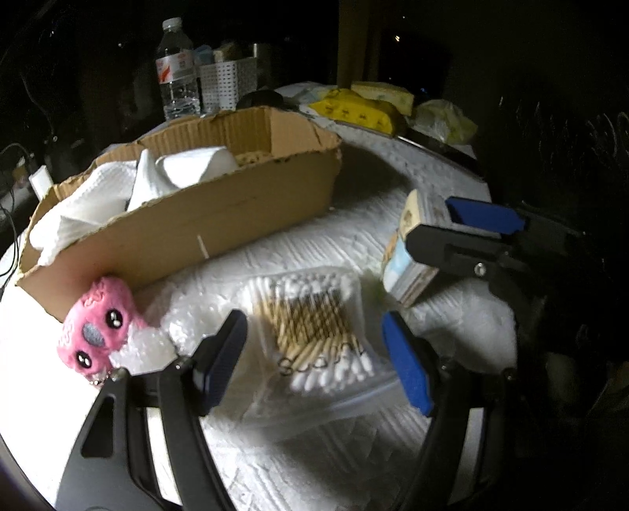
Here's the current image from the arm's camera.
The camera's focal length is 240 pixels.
does the cardboard box at 236,220 sit closer to the lens than the spot at 348,146 does
(A) No
(B) Yes
=> B
I need to know: is the spot at 290,432 nearer the camera than the spot at 339,194 is?
(A) Yes
(B) No
=> A
What's the camera depth reading for the spot at 365,120?
(A) 33.9 cm
(B) 60.3 cm
=> A
Tell me: the spot at 429,203 or the spot at 274,256, which is nearer the camera?
(A) the spot at 429,203
(B) the spot at 274,256
=> A
Tell me if the spot at 228,326 is nearer to the camera than 20 cm.
(A) No
(B) Yes
=> B
how far is the spot at 290,432 from the cardboard box at 236,220 in real life
(A) 7.8 cm
(B) 13.2 cm
=> B
